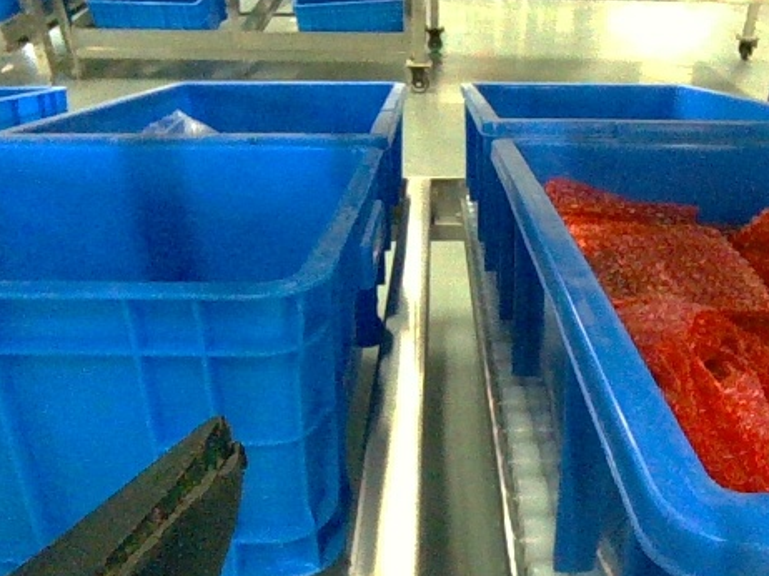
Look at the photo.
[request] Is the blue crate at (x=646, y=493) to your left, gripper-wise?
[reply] No
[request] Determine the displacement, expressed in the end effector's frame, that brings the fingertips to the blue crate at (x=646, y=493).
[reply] Right: 1.6 inches, down: 2.4 inches, forward: 1.7 inches
